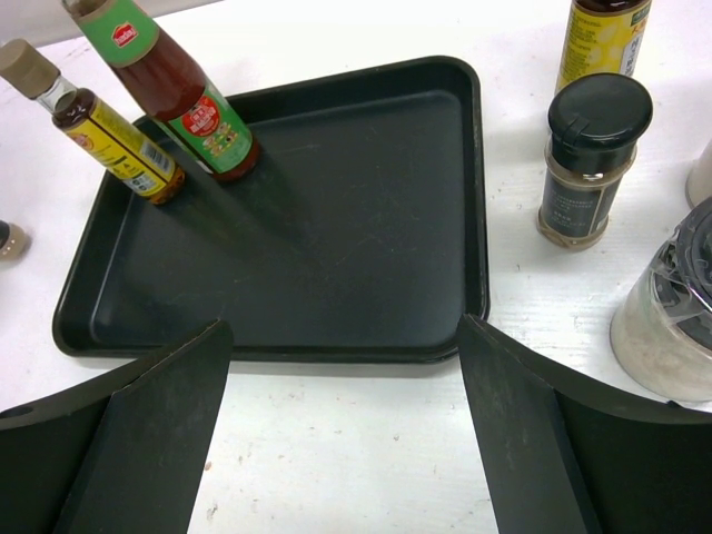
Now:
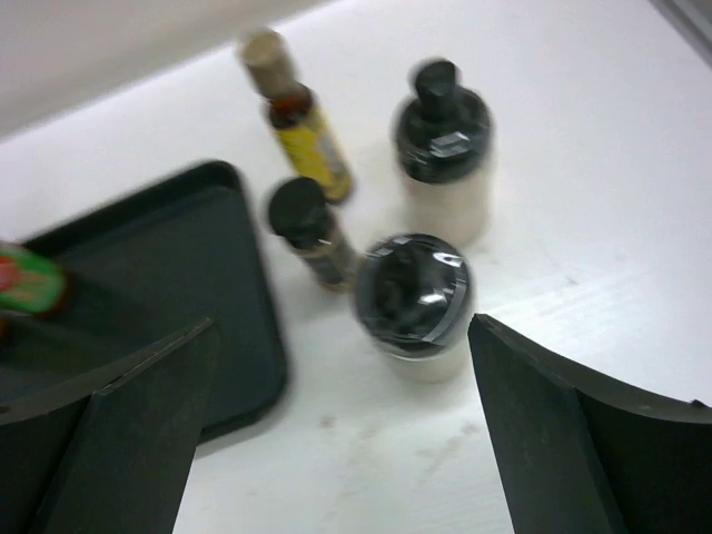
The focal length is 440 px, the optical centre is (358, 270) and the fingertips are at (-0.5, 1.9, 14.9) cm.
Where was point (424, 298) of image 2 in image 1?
out of view
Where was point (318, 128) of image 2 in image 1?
[640, 27]
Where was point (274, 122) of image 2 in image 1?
[585, 2]
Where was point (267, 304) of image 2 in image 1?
[476, 234]
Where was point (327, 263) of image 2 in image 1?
[590, 202]
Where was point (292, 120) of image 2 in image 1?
[613, 6]
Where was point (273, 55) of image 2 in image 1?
out of view
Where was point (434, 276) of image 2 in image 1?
out of view
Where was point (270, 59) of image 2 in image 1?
out of view
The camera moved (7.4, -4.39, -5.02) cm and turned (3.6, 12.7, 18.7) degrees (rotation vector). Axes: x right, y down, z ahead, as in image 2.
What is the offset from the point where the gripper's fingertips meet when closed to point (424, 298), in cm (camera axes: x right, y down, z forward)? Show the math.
Same point in image 1: out of view, so can't triangulate
Depth by eye: about 20.8 cm
Right of the camera = (x - centre x) * depth / focal length = (424 - 358) * 20.8 / 440 = 3.1 cm
Down from the camera = (y - centre y) * depth / focal length = (298 - 270) * 20.8 / 440 = 1.3 cm
Offset = (right, down, depth) - fingertips = (3.1, 1.3, 20.8) - (-0.5, 1.9, 14.9) = (3.6, -0.6, 5.9) cm
If I closed now, would that point be between the fingertips? no
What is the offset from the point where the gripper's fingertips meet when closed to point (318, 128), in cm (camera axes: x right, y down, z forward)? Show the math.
Same point in image 1: (640, 27)
Lens distortion: small
With the camera's turn undone = (640, 27) rotated by (-3.6, -12.7, -18.7) degrees = (438, 27)
Shift in x = 438 - 318 = 120 px
Pixels from centre = 438 - 358 = 80 px
Depth = (focal length * move right - pixels from centre * move ahead) / shift = (440 * 7.4 - 80 * (-5.02)) / 120 = (3256 - (-401.6)) / 120 = 3657.6 / 120 = 30.5 cm
Right of the camera = (x - centre x) * depth / focal length = (318 - 358) * 30.5 / 440 = -2.8 cm
Down from the camera = (y - centre y) * depth / focal length = (128 - 270) * 30.5 / 440 = -9.8 cm
Offset = (right, down, depth) - fingertips = (-2.8, -9.8, 30.5) - (-0.5, 1.9, 14.9) = (-2.3, -11.7, 15.6) cm
If I closed now, would that point be between the fingertips? no
